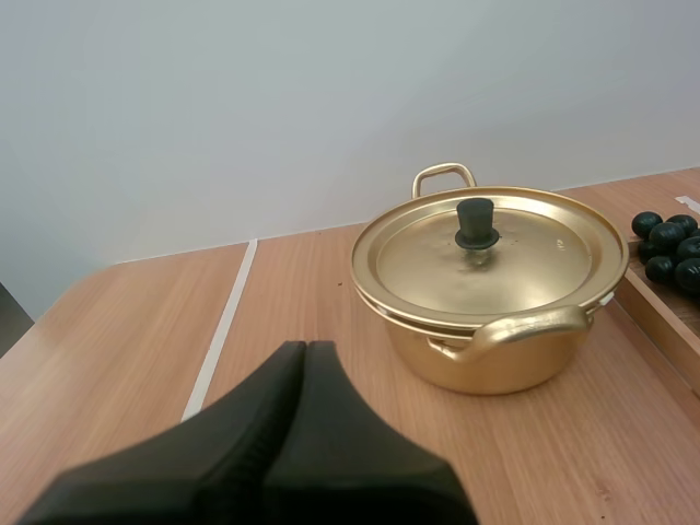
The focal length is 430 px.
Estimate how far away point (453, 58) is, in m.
0.397
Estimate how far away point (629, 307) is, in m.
0.295
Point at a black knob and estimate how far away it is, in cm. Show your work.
Pixel: (475, 223)
Edges: (477, 198), (477, 249)
Size in the image = 249 − 198 = 51 px
Actual size ≈ 3.2 cm
Depth = focal length × actual size / size in the image = 430 × 3.2 / 51 = 27.0 cm
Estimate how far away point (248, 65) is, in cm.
39.3
